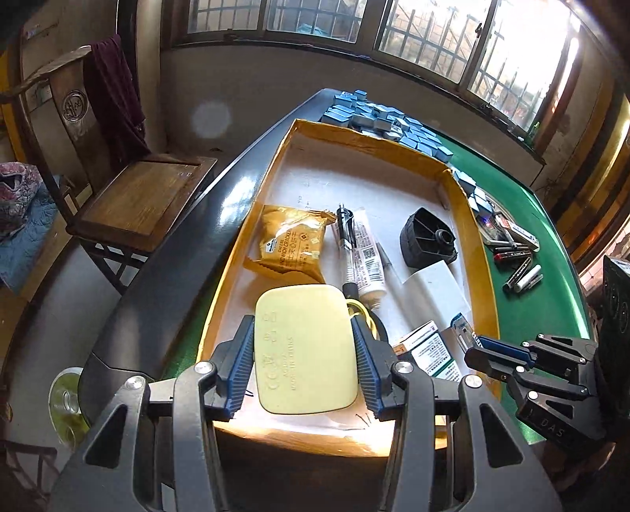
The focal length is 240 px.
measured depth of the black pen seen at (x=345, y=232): 209 millimetres
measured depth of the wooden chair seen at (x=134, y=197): 594 millimetres
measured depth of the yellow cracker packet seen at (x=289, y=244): 179 millimetres
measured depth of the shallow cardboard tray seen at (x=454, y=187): 260 millimetres
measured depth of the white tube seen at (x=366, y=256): 199 millimetres
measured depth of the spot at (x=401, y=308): 194 millimetres
